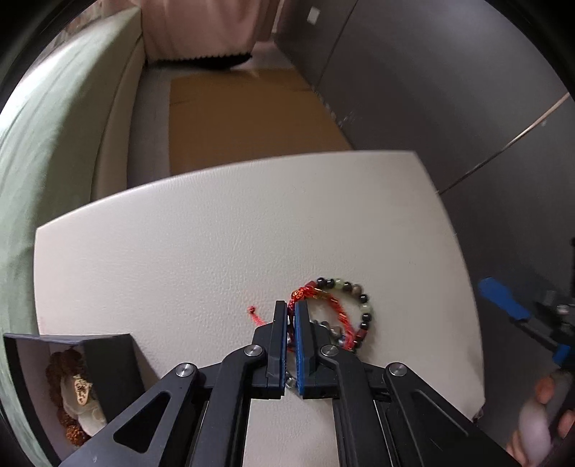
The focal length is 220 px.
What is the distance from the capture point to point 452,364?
160 mm

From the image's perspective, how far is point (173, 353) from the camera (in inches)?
4.70

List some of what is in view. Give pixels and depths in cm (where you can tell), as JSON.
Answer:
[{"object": "brown bead bracelet", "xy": [57, 380]}, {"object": "red woven cord bracelet", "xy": [337, 309]}, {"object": "white padded tabletop", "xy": [215, 233], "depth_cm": 14.8}, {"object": "grey bead strand", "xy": [335, 331]}, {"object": "open black jewelry box", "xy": [104, 356]}]

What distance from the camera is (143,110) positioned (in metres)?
0.647

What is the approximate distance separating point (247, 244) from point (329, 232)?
0.063 meters

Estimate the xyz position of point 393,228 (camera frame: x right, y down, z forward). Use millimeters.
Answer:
(94, -19, 183)

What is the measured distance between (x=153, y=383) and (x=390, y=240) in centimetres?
21.7

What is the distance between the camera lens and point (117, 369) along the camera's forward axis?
0.084m

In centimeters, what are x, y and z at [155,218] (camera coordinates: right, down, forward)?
(-9.8, -2.2, 14.0)

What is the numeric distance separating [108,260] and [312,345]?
15.1cm

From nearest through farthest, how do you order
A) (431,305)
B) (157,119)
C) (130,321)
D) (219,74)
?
(130,321) < (431,305) < (157,119) < (219,74)

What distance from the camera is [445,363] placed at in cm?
15.9

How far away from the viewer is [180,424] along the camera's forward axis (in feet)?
0.147

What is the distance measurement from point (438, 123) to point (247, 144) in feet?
2.001

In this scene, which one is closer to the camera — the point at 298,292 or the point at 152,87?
the point at 298,292

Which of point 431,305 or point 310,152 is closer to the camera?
point 431,305

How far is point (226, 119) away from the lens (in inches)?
27.96

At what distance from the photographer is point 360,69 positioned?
1.877ft
